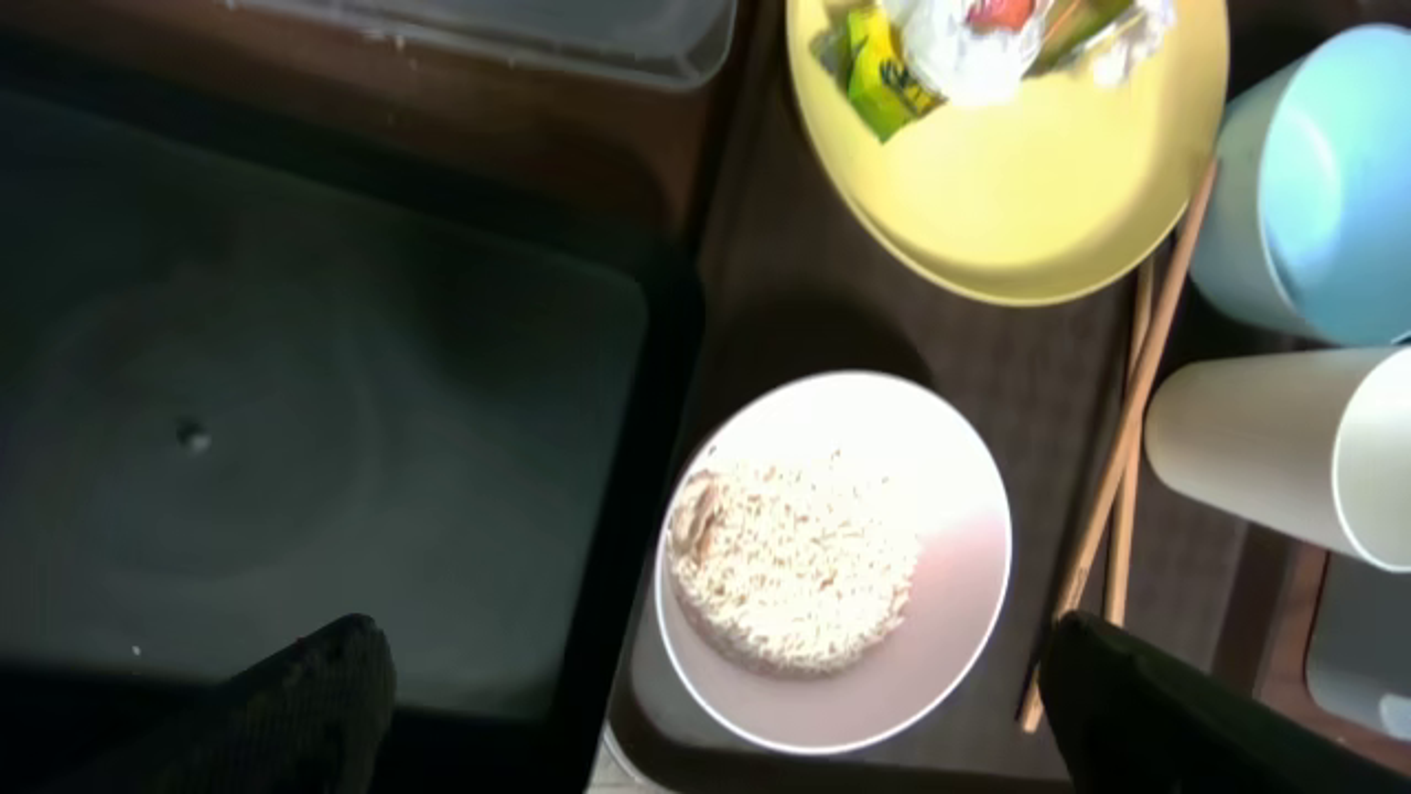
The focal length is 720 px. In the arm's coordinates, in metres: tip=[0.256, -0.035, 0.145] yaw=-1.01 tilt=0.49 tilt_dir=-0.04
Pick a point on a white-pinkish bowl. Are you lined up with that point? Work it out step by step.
White-pinkish bowl: pixel (865, 411)
Where the gripper would land: (576, 471)
Gap right in the image ≈ 0.098 m
Gap up in the image ≈ 0.021 m
Image right, in the arm's axes = (cos(yaw), sin(yaw)) = (cos(-1.01), sin(-1.01)) = (0.532, -0.847)
Image up, in the arm's axes = (-sin(yaw), cos(yaw)) = (0.847, 0.532)
Move = gap right × image right + gap up × image up = 0.098 × (0.532, -0.847) + 0.021 × (0.847, 0.532) = (0.070, -0.072) m
Target = tip + move = (0.256, -0.035) + (0.070, -0.072) = (0.326, -0.107) m
Distance to move = √(0.070² + (-0.072)²) = 0.100 m
Lined up (within 0.02 m)? 0.100 ≥ 0.02, so no
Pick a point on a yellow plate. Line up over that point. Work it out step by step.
Yellow plate: pixel (1021, 197)
Where the gripper would land: (576, 471)
Gap right in the image ≈ 0.170 m
Gap up in the image ≈ 0.103 m
Image right, in the arm's axes = (cos(yaw), sin(yaw)) = (cos(-1.01), sin(-1.01)) = (0.532, -0.847)
Image up, in the arm's axes = (-sin(yaw), cos(yaw)) = (0.847, 0.532)
Move = gap right × image right + gap up × image up = 0.170 × (0.532, -0.847) + 0.103 × (0.847, 0.532) = (0.178, -0.089) m
Target = tip + move = (0.256, -0.035) + (0.178, -0.089) = (0.434, -0.124) m
Distance to move = √(0.178² + (-0.089)²) = 0.199 m
Already lined up (within 0.02 m)? 0.199 ≥ 0.02, so no
